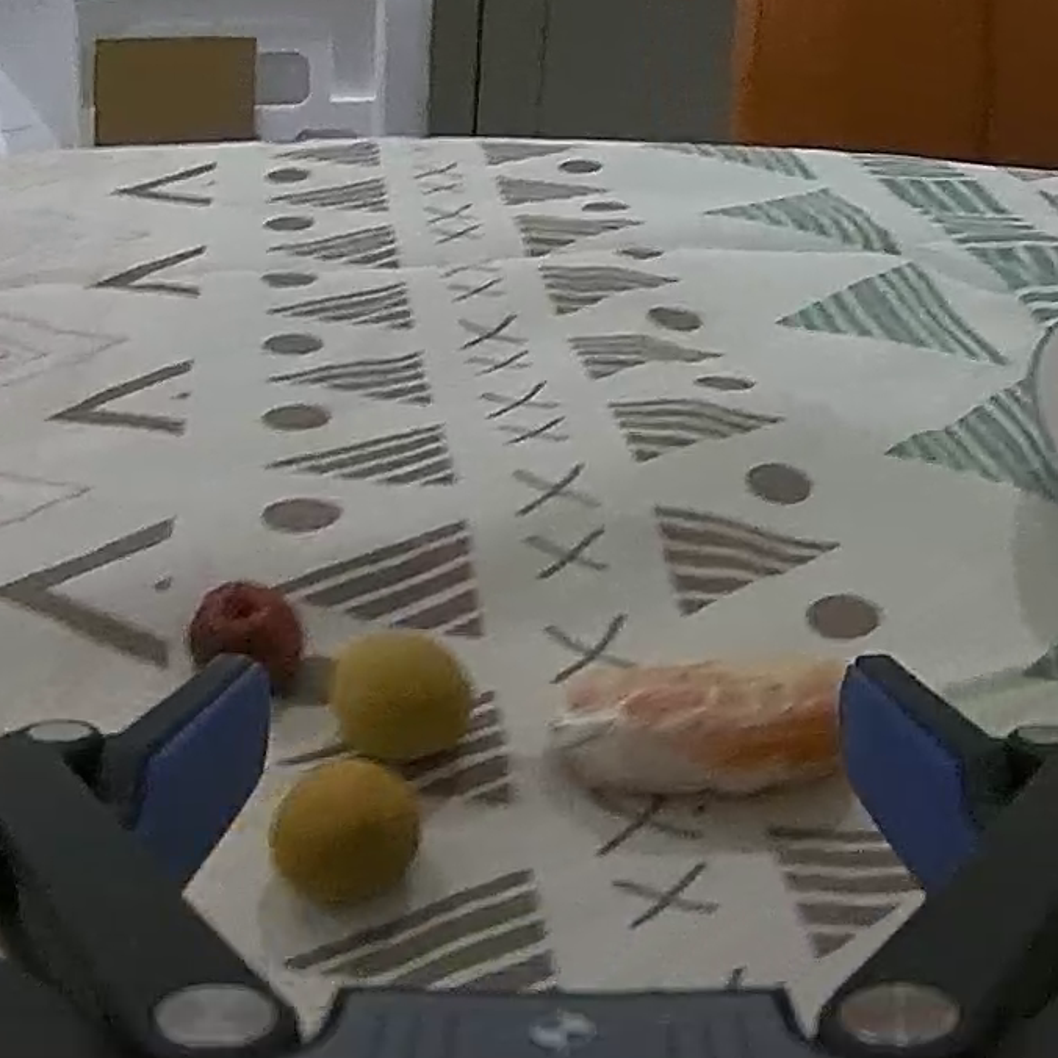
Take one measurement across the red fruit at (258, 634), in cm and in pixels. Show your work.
Physical span ≈ 2.4 cm
Edges: (196, 609), (302, 652)
Span in the image = √((302 - 196)² + (652 - 609)²) = 114 px
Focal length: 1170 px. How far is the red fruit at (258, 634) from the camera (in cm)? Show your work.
Depth = focal length × physical span / span in the image = 1170 × 2.4 / 114 = 24.6 cm
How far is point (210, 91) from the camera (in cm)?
158.7
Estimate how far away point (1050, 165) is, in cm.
82.3
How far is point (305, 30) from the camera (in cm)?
159.4
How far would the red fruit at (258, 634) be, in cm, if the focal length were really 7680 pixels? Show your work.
Depth = focal length × physical span / span in the image = 7680 × 2.4 / 114 = 161.7 cm
